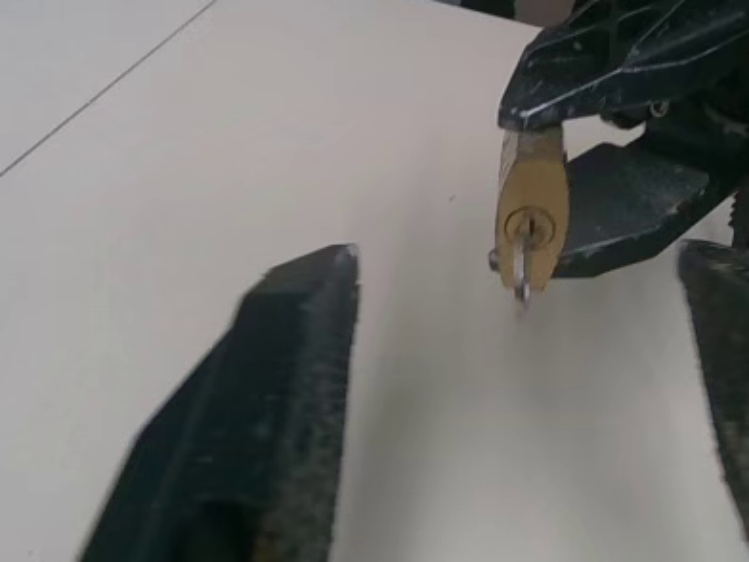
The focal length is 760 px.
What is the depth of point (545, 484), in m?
0.237
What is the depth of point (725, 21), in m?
0.137
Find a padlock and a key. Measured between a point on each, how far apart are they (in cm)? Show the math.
Padlock: at (530, 207), depth ~ 11.1 cm
Key: at (518, 276), depth ~ 11.5 cm
Difference in the image plane ~ 1.1 cm
Depth difference = 11.5 - 11.1 = 0.4 cm
Total distance = sqrt(difference in the image plane**2 + depth difference**2) = sqrt(1.1**2 + 0.4**2) = 1.2 cm
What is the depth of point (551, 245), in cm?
11.2
